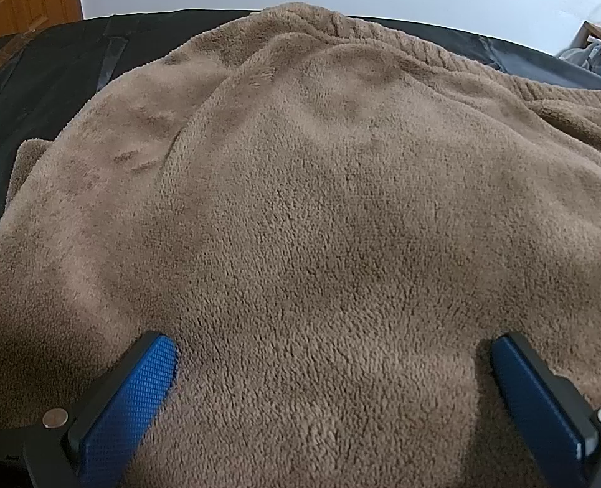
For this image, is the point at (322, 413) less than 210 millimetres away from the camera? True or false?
true
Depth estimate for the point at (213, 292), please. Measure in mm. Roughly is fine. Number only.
103
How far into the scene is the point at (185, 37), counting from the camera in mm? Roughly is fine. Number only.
260
